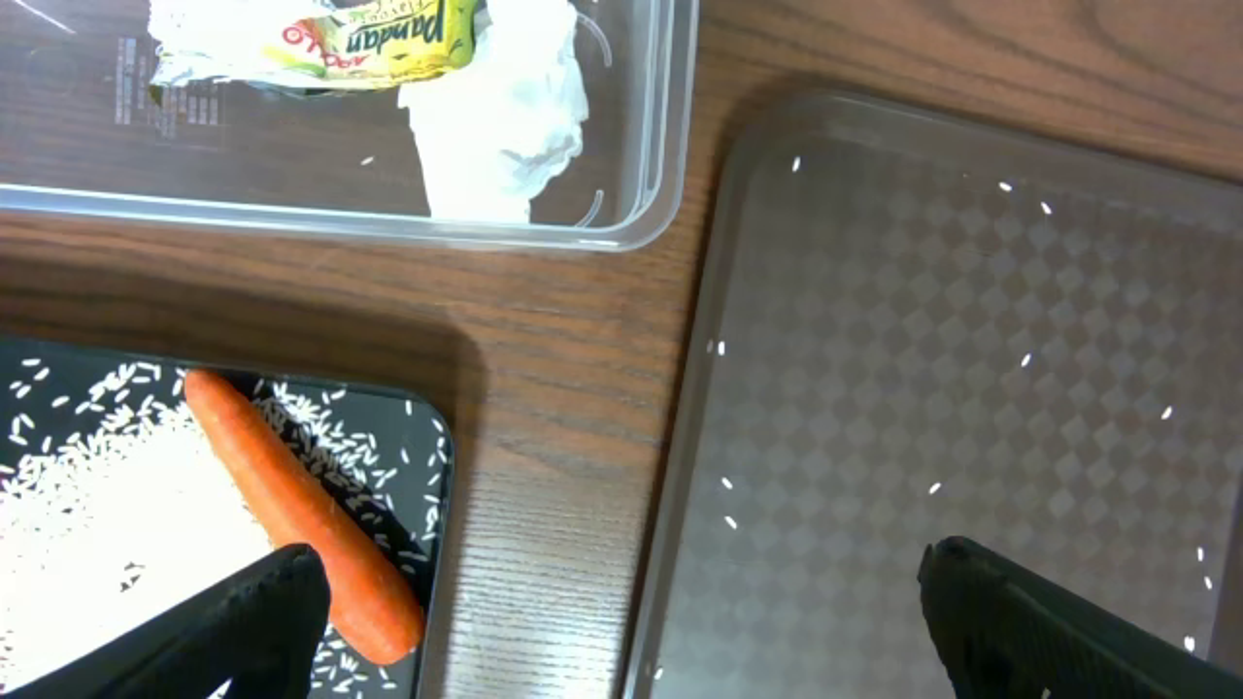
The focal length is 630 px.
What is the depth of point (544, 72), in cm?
24.9
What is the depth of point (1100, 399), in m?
0.298
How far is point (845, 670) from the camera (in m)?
0.290
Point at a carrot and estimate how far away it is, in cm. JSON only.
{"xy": [377, 614], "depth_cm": 24.6}
